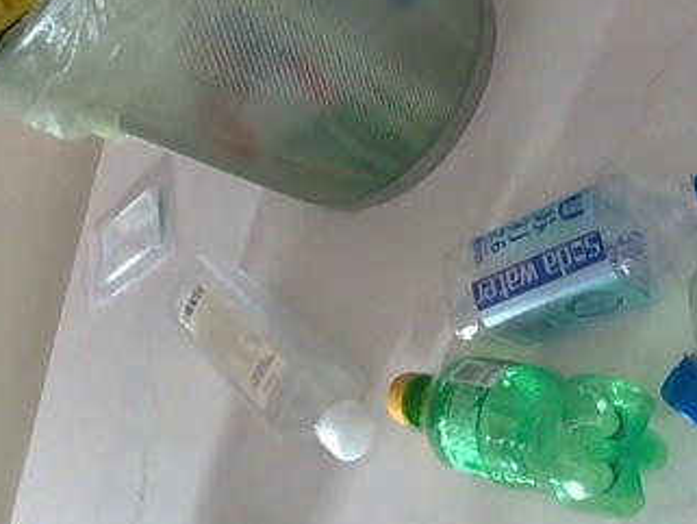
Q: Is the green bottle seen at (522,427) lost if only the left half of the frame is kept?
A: yes
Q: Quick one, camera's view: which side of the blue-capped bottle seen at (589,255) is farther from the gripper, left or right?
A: right
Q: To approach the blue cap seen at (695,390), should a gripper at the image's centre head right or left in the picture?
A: right
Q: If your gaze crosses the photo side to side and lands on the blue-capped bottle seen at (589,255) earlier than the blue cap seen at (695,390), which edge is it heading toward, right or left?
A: right
